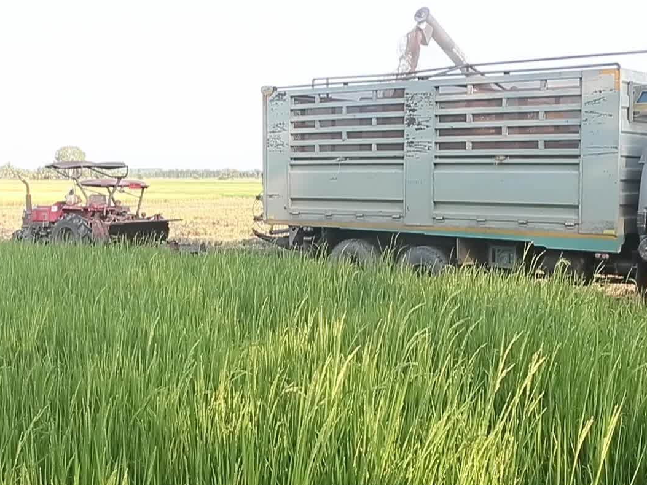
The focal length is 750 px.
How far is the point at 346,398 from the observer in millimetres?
2813

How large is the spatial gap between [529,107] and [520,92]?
0.90 ft

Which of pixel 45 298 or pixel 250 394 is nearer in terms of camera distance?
pixel 250 394

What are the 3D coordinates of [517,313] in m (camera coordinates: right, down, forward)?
(1.31, 0.48, 5.02)

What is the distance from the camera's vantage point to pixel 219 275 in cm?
752

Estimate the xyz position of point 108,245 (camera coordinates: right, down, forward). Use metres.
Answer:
(-3.11, 0.05, 11.08)

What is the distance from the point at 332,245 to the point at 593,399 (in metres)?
8.43

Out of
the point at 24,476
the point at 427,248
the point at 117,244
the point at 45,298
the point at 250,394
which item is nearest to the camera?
the point at 24,476

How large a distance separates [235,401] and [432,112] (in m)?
7.66

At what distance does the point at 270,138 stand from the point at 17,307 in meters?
6.96

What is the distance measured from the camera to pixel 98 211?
1430 centimetres

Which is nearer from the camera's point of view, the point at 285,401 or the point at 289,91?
the point at 285,401

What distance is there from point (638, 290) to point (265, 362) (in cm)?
657

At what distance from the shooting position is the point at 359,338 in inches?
163

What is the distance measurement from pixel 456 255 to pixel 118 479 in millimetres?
8085

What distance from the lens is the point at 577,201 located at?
8.78 metres

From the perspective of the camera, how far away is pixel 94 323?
4703mm

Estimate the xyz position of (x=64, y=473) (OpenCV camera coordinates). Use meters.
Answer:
(-0.72, 0.65, 2.12)

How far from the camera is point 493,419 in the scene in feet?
9.95

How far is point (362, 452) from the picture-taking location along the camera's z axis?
2.34 meters

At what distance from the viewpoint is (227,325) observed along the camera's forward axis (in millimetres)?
4501

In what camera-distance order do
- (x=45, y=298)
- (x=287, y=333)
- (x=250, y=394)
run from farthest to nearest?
(x=45, y=298), (x=287, y=333), (x=250, y=394)
